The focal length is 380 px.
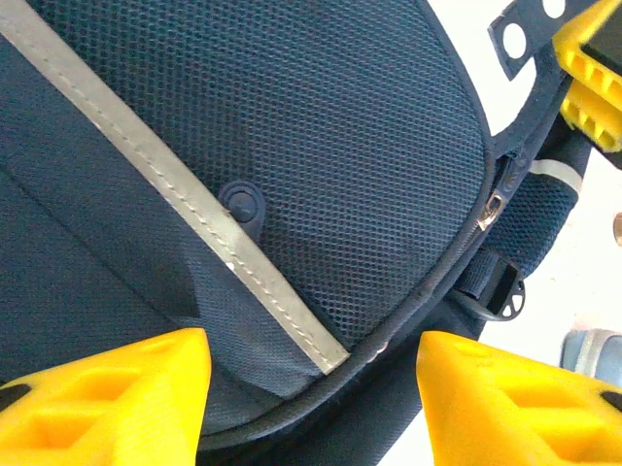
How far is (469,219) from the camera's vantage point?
0.143 m

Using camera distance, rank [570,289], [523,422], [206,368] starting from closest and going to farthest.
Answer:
[523,422]
[206,368]
[570,289]

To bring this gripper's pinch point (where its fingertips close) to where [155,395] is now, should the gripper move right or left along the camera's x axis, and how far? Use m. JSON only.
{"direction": "left", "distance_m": 0.028}

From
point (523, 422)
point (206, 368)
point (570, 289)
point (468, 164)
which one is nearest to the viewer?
point (523, 422)

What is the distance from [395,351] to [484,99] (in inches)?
4.28

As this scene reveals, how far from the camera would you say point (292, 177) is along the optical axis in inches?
4.30

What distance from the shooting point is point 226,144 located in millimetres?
101

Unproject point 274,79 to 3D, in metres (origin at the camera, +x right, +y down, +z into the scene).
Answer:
(-0.010, -0.043, 0.106)

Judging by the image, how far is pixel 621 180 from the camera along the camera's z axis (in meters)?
0.389

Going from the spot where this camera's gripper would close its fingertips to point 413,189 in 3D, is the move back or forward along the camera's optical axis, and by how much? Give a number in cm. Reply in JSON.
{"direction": "forward", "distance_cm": 3.5}

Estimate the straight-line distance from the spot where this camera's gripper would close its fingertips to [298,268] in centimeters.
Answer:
2.5

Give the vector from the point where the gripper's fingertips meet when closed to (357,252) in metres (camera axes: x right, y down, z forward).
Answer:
(0.014, -0.023, 0.023)

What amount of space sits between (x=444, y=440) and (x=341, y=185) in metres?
0.071

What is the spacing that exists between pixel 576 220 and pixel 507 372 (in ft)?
1.116

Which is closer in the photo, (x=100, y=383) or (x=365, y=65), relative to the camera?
(x=100, y=383)

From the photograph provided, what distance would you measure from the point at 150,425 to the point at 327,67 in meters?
0.101

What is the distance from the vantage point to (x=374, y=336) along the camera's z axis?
0.120 m

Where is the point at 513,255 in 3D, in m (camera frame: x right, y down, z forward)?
(0.107, 0.013, 0.198)

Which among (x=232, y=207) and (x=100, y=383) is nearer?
(x=100, y=383)

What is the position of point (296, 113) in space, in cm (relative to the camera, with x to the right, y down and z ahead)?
(-0.4, -3.4, 11.0)

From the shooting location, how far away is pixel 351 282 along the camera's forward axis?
0.118 meters

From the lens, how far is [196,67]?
97mm

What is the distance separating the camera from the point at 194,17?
0.316 feet

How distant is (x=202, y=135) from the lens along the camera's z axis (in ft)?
0.324

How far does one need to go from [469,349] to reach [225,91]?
0.086 meters

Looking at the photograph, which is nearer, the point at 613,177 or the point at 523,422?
the point at 523,422

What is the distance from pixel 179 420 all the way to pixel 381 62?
115mm
